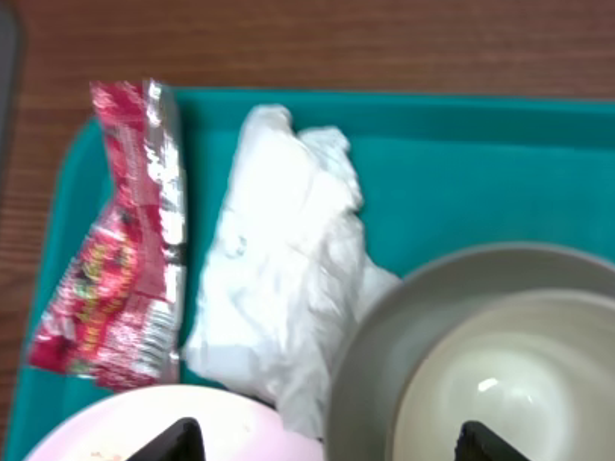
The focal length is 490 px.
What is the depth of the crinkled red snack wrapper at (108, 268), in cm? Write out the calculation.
Physical span ≈ 12.8 cm
Edges: (103, 385), (118, 82)
Span in pixels = √((118 − 103)² + (385 − 82)²) = 303 px
Distance from the camera = focal length × physical span ÷ span in pixels = 490 × 12.8 ÷ 303 = 20.7 cm
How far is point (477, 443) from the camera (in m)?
0.082
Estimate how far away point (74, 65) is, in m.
0.259
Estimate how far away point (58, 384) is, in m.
0.227
